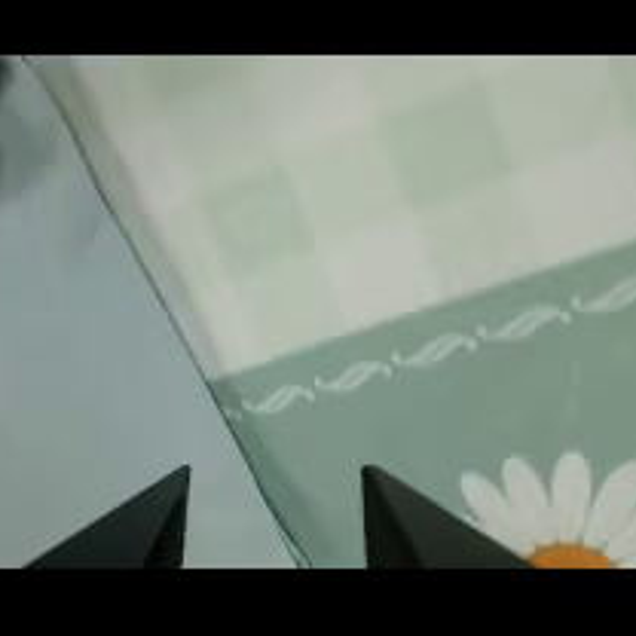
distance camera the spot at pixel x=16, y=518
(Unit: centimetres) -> 37.3
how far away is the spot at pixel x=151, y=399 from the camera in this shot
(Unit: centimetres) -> 33.8
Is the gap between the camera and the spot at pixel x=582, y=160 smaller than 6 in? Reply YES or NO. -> NO
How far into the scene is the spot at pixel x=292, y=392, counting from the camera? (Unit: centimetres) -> 31.9
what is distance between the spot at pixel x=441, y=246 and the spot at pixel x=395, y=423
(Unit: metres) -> 0.079
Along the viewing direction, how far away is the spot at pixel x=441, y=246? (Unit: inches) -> 11.5
